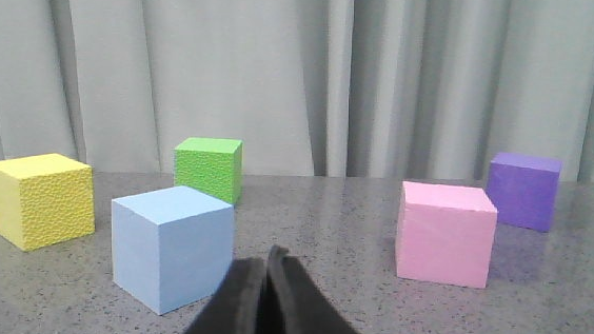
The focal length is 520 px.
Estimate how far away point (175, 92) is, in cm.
63.2
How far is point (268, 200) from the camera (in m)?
0.558
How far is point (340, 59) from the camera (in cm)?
62.9
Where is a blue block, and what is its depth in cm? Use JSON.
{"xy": [173, 234], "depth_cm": 31.9}
